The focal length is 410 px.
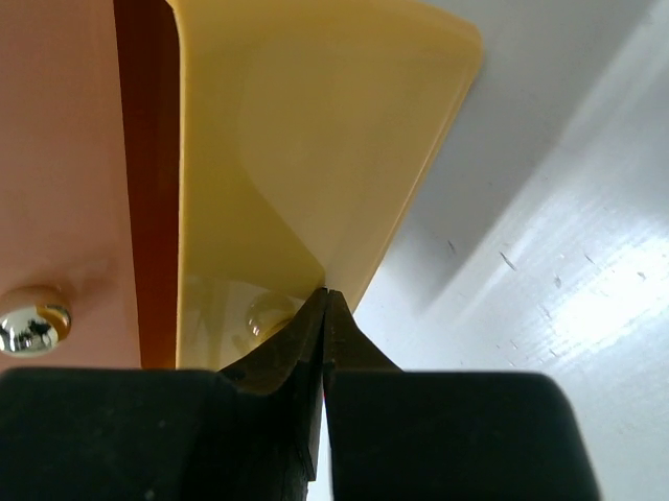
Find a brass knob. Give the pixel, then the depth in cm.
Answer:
(267,313), 14.9 cm

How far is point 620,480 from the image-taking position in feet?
0.675

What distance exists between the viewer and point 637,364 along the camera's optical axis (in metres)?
0.186

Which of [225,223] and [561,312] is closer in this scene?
[225,223]

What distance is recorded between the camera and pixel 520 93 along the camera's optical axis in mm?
198

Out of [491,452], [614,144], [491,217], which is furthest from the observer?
[491,217]

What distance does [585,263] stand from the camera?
0.635 feet

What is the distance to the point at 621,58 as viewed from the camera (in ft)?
0.535

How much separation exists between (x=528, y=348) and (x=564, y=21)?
0.164m

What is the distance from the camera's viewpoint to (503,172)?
0.215 m

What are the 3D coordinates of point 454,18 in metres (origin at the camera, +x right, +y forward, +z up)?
(0.056, 0.206, 0.117)

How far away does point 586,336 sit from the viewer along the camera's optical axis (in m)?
0.201

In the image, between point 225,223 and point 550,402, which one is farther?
point 225,223

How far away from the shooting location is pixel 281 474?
64 mm

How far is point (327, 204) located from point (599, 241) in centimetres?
13.5

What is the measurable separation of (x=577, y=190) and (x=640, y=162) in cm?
2.7

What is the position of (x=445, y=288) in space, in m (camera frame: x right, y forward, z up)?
(0.066, 0.267, -0.027)

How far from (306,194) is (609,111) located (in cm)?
13.8
